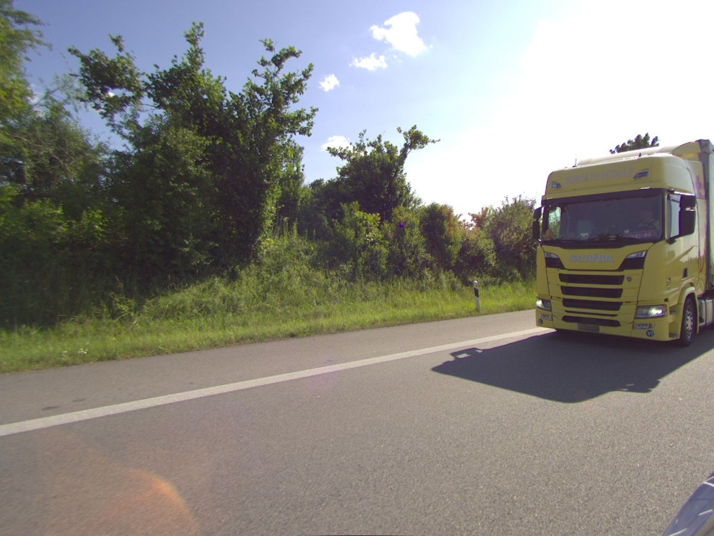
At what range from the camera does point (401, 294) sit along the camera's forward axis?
15888mm

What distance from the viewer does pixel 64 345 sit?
294 inches

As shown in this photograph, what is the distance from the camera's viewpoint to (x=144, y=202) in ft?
36.3

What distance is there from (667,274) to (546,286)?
7.17ft

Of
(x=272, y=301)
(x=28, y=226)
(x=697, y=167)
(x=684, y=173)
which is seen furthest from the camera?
(x=272, y=301)

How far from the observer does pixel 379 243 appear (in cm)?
1695

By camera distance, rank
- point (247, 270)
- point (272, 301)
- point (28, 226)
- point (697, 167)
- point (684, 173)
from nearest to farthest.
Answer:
point (684, 173) < point (697, 167) < point (28, 226) < point (272, 301) < point (247, 270)

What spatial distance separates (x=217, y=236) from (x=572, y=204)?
9637 millimetres

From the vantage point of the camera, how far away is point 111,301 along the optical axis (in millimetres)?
10229

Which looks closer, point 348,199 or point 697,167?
point 697,167

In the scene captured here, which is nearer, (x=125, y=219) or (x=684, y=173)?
(x=684, y=173)

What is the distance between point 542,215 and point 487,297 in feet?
26.2

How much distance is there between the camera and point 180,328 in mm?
10182

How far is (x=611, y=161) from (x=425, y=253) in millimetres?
9757

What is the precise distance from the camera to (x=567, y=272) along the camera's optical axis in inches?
349

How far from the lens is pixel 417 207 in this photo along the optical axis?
23374mm

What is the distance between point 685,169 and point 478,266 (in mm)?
12057

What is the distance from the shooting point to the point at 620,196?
30.9 feet

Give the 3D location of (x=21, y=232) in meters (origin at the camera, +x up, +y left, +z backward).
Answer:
(0.76, 7.57, -10.07)

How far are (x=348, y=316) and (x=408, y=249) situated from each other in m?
5.86

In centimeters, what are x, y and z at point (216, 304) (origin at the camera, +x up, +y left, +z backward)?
(-91, 365, -1158)

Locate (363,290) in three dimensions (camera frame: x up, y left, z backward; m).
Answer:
(-0.73, -0.21, -15.03)
